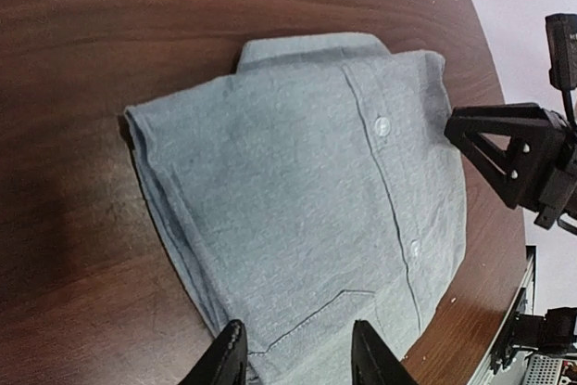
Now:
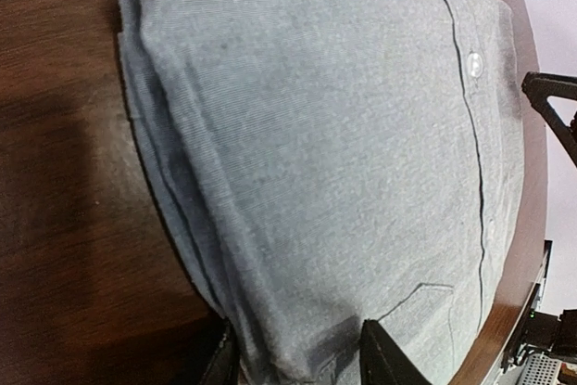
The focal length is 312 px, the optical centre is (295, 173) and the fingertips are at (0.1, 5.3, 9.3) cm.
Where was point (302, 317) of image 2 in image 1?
[253, 309]
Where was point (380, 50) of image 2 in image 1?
[290, 141]
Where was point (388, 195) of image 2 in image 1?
[303, 233]
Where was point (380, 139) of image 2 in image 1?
[292, 199]
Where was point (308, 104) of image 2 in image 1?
[241, 186]
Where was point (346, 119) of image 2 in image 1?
[267, 190]
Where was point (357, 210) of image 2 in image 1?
[281, 243]
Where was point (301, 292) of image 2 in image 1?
[249, 293]
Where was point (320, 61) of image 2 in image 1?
[248, 158]
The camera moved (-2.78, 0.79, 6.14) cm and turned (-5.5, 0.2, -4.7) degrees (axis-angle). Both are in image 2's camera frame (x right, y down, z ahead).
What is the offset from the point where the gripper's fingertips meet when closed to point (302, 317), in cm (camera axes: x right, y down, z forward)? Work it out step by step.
Match in image 1: (253, 309)
Lens distortion: too large to triangulate
Depth ≈ 8.2 cm
Right of the camera ≈ 0.2 cm
Down from the camera ≈ 4.1 cm
Offset = (right, down, depth) − fingertips = (0.2, 4.1, 8.2) − (0.1, 5.3, 9.3) = (0.1, -1.2, -1.1) cm
Between the fingers? maybe
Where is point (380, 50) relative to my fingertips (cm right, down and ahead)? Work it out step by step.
Match in image 1: (290, 141)
Lens distortion: large, but it has little effect on this depth
With the camera's turn undone = (290, 141) rotated by (5.5, -0.2, 4.7) degrees = (293, 110)
Disparity in x = 293 − 380 = -87 px
Pixels from centre = 293 − 295 = -2 px
Depth = (focal length × move right − pixels from centre × move ahead) ÷ disparity = (312 × (-2.78) − (-2) × 6.14) ÷ (-87) = (-867.36 − (-12.28)) ÷ (-87) = -855.08 ÷ (-87) = 9.8 cm
Right of the camera ≈ 2.9 cm
Down from the camera ≈ -4.2 cm
Offset = (right, down, depth) − fingertips = (2.9, -4.2, 9.8) − (0.1, 5.3, 9.3) = (2.8, -9.5, 0.5) cm
Between the fingers? no
